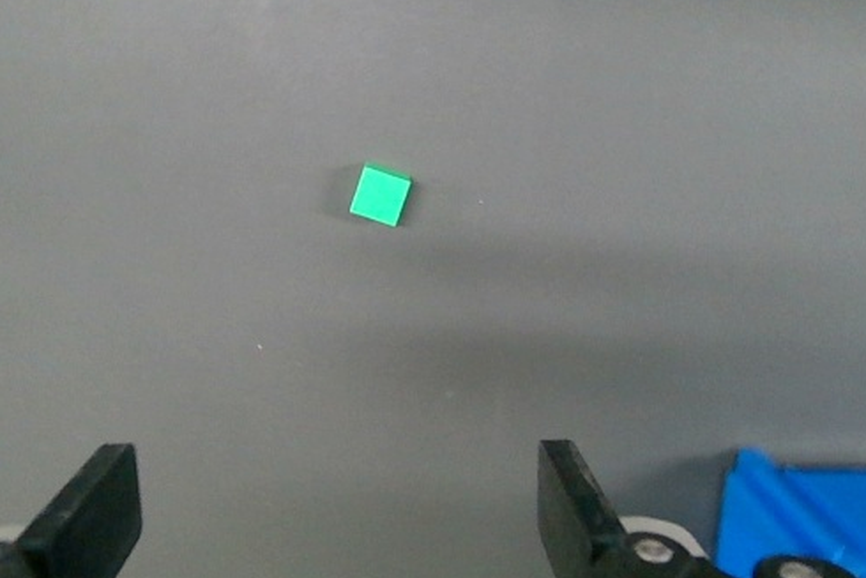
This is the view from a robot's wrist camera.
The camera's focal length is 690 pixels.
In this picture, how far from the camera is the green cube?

20.3 inches.

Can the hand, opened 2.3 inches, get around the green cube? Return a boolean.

True

